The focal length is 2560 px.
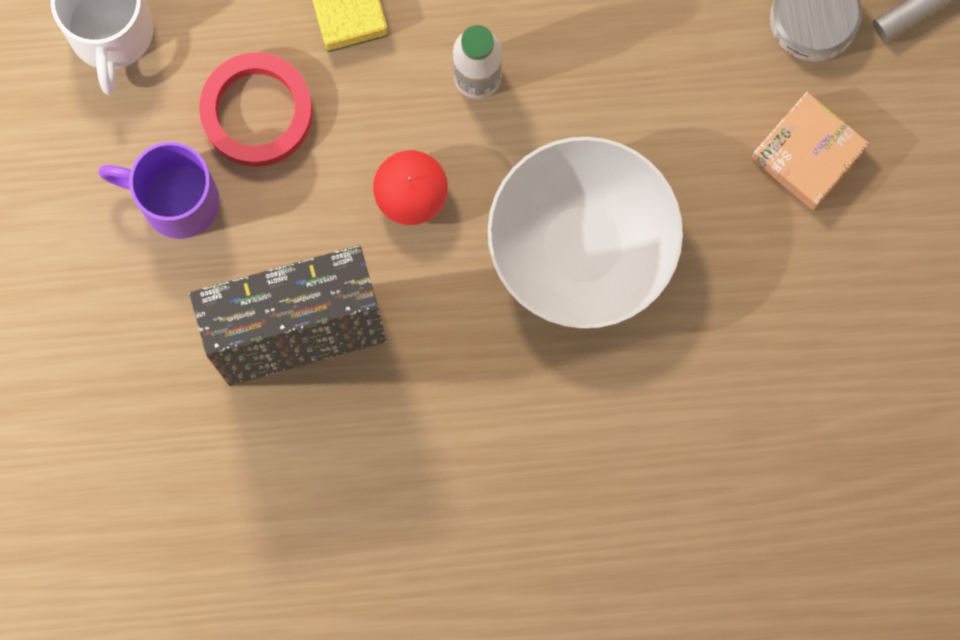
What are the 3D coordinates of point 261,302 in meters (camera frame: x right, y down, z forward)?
(-0.190, -0.015, 2.224)

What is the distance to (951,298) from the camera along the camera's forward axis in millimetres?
2435

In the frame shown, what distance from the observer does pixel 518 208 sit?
7.949 feet

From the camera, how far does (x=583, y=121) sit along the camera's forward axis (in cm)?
246.2

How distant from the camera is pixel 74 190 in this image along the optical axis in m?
2.452

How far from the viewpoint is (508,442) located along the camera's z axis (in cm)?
241.4

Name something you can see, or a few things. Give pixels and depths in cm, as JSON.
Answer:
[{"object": "mug", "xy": [105, 33], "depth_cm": 247.2}]

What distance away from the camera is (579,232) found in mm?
2441

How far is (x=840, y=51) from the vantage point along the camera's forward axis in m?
2.456

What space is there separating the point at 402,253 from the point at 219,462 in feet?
0.865

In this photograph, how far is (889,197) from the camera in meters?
2.450

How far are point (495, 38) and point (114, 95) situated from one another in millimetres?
381

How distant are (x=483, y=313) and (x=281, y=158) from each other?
244 millimetres

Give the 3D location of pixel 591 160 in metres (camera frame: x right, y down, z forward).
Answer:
(0.105, -0.151, 2.420)

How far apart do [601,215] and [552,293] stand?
9.1cm
